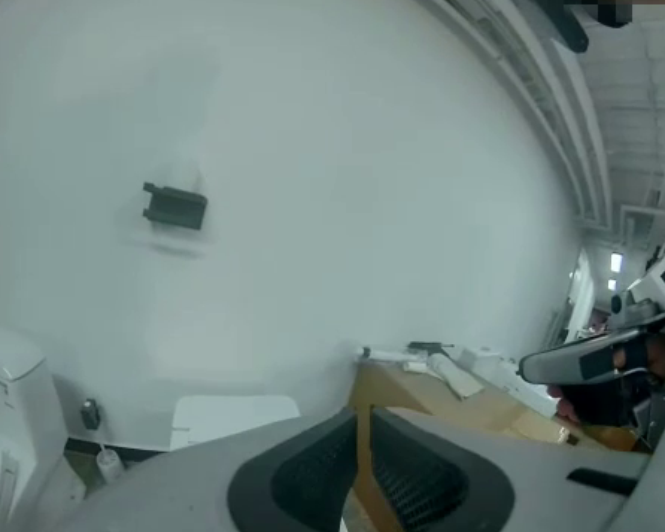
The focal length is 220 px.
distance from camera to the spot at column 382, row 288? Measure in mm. It's 967 mm away.
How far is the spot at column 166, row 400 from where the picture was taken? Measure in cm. The spot at column 166, row 400 sits about 66 cm away.
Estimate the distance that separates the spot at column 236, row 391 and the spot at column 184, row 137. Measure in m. Around 0.89 m.
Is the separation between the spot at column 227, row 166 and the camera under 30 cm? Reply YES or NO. NO
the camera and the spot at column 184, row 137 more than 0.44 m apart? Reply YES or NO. YES
